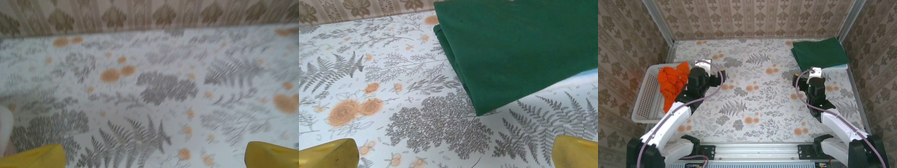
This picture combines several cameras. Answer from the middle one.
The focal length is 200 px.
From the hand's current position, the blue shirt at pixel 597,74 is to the right.
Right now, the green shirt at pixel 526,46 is 22.7 cm from the gripper tips.
